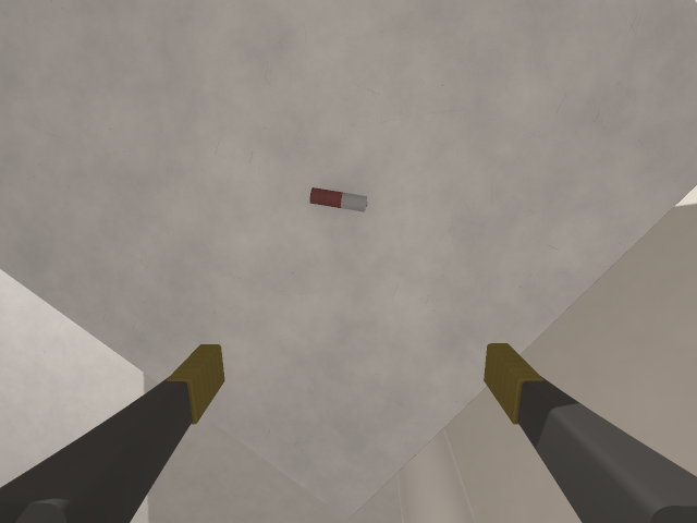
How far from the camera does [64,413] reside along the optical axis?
1.15 m

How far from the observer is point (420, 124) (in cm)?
27.5

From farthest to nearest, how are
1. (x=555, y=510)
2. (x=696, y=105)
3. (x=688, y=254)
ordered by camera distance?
1. (x=688, y=254)
2. (x=555, y=510)
3. (x=696, y=105)

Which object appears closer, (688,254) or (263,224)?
(263,224)

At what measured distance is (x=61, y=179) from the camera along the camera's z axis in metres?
0.30

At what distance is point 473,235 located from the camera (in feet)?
0.96

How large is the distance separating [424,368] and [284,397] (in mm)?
149

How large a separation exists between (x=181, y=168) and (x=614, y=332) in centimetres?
71.6

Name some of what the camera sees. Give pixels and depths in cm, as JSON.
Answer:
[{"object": "battery", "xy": [338, 199], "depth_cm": 27.8}]

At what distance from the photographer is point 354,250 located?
0.30 metres

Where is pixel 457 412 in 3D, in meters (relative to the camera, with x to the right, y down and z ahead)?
(0.113, 0.156, 0.327)

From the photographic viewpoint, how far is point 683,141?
26.7 centimetres

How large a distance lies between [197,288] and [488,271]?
11.17 inches

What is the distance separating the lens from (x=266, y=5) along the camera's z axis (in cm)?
26.4

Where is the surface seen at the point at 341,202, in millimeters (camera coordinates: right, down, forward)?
(-6, -52, 278)

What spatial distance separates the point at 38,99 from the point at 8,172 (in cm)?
7.8

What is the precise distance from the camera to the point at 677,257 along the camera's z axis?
21.96 inches

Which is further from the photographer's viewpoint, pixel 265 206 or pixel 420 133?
pixel 265 206
